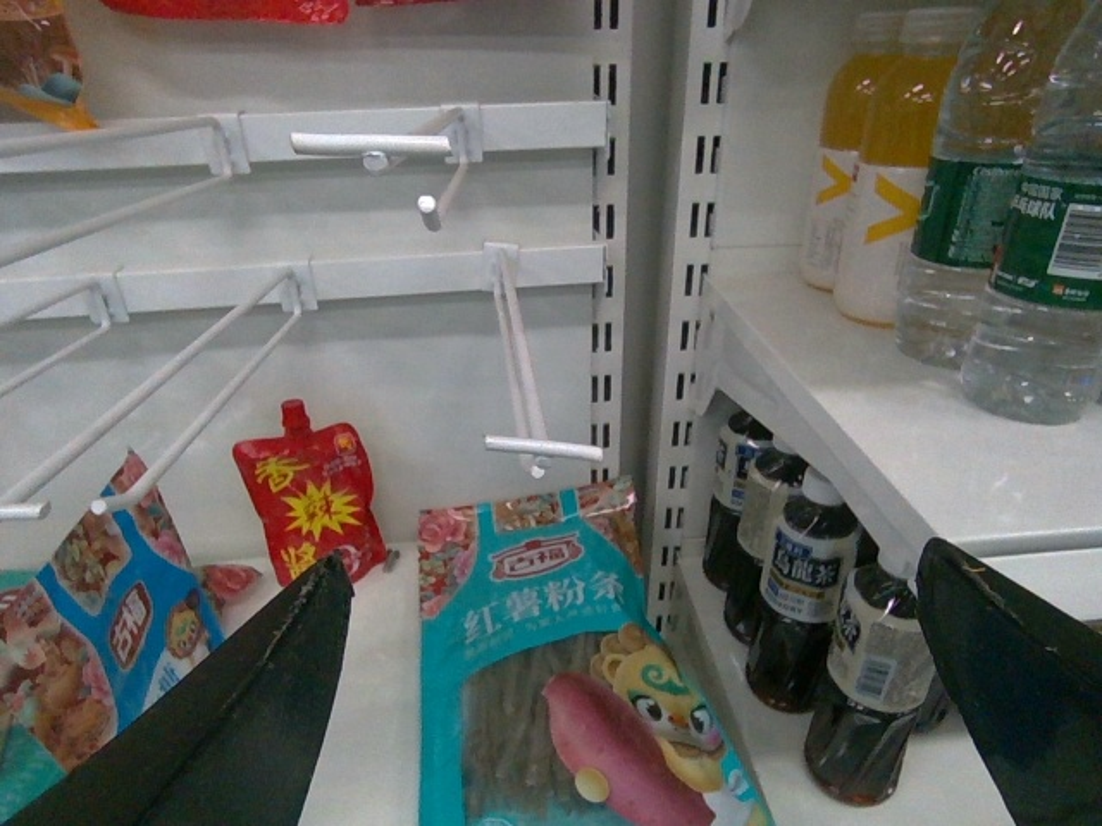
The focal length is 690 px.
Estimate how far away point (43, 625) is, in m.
0.294
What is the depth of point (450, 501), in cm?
63.7
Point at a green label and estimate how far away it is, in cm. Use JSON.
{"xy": [966, 198], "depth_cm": 36.2}
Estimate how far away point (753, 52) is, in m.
0.483
